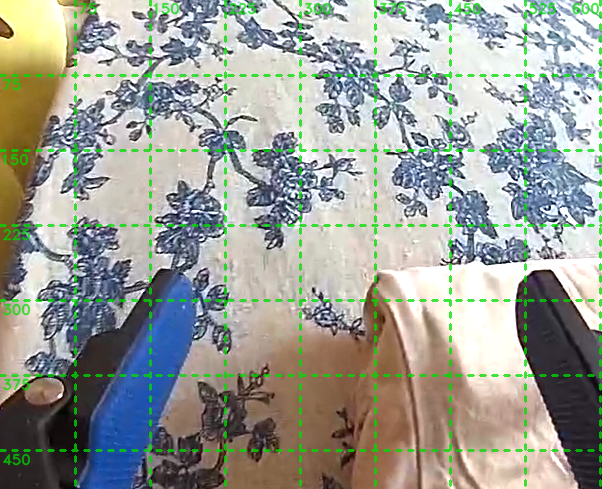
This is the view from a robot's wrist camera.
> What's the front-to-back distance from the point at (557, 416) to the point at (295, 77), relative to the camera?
16.1 centimeters
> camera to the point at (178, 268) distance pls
18.5 centimeters
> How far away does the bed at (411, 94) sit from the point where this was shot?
25.1 centimeters
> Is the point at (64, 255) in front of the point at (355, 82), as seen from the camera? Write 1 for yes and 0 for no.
1
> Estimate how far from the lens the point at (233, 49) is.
25.6 centimeters
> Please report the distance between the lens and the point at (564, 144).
24.3 centimeters
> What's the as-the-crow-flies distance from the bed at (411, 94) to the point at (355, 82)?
2.7 centimeters
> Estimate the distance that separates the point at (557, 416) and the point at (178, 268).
13.0 centimeters
